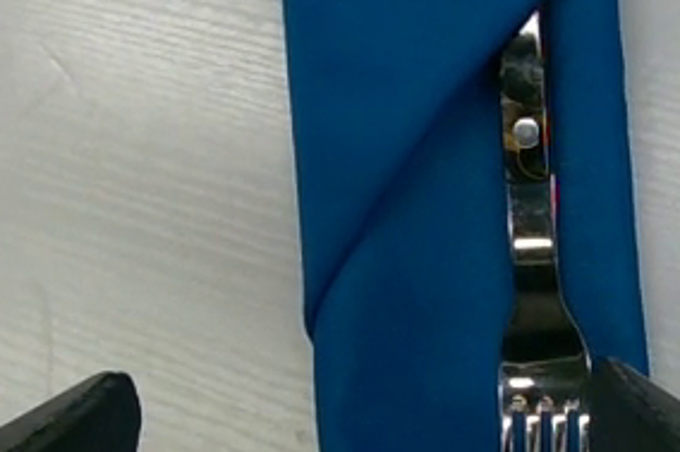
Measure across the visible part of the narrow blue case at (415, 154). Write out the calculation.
Physical size ~ 8.3 cm
Opposite edges: (295, 161), (627, 143)
Size in pixels = sqrt((627 - 295)**2 + (161 - 143)**2) = 332 px
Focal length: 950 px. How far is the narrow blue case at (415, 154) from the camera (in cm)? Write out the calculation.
Depth = focal length * physical size / size in pixels = 950 * 8.3 / 332 = 23.8 cm
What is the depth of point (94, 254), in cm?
27.3
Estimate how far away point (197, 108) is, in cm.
26.5
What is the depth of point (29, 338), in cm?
27.7
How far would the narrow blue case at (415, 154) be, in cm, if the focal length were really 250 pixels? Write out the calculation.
Depth = focal length * physical size / size in pixels = 250 * 8.3 / 332 = 6.2 cm
